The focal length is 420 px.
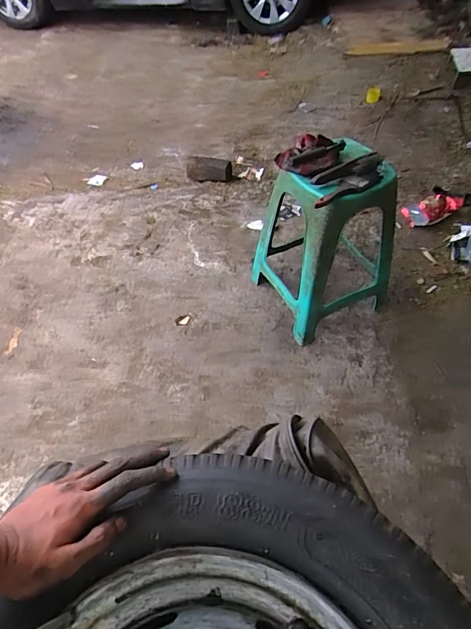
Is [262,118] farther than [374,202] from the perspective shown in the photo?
Yes

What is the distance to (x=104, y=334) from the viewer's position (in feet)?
4.284

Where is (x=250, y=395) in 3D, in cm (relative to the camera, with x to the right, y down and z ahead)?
(4.3, 23.0, 118.0)

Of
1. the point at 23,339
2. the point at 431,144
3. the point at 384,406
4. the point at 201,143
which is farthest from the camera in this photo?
the point at 201,143

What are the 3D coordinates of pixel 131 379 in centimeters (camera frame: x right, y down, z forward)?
(-30.4, 19.0, 121.5)

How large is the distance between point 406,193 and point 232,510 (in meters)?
1.637

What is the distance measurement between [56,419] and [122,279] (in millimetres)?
517

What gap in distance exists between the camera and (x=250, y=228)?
5.276ft

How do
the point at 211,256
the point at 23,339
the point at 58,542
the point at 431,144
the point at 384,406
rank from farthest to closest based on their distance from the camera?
the point at 431,144 → the point at 211,256 → the point at 23,339 → the point at 384,406 → the point at 58,542

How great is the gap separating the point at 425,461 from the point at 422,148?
1.435 metres

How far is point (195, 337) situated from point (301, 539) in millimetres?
965

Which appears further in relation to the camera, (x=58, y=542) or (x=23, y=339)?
(x=23, y=339)

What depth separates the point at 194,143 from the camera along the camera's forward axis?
207.8 centimetres

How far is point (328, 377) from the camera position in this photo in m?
1.197

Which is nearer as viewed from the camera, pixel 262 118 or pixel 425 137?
pixel 425 137

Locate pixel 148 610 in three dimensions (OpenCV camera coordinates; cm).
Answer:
(-7.8, 26.4, 37.3)

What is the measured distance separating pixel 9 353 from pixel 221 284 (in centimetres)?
70.1

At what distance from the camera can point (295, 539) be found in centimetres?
36.3

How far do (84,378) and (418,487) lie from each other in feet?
3.114

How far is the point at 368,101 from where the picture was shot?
2.063m

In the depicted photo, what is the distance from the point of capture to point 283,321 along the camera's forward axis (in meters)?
1.301

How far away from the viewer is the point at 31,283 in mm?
1463

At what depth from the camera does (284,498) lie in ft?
1.248
